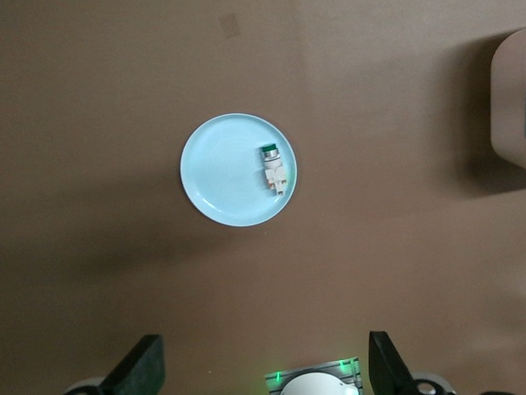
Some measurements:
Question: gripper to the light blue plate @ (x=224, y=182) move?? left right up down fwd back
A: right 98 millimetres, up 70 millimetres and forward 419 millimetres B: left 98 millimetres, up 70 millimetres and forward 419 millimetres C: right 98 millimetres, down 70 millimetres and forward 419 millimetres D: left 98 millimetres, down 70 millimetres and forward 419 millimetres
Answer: B

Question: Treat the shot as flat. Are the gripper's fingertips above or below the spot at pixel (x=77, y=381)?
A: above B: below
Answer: A

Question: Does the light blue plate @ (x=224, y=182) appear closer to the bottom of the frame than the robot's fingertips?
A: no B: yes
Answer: A

